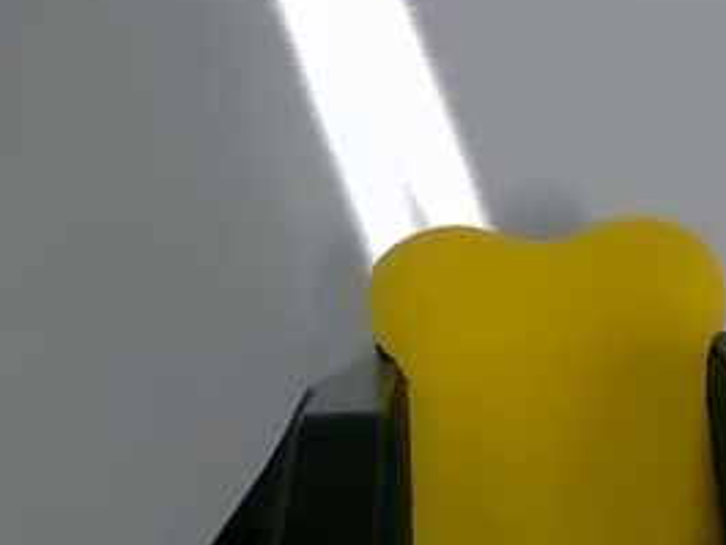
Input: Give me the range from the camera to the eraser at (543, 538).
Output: Its depth is about 86 mm.
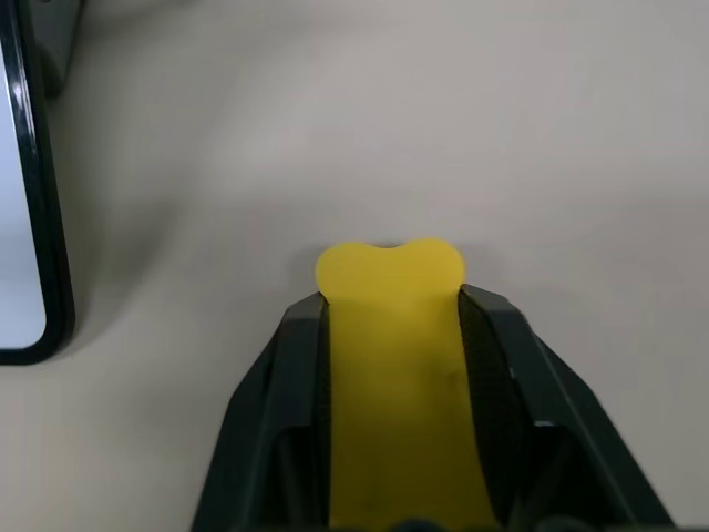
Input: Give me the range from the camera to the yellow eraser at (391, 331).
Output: Its depth is about 92 mm.
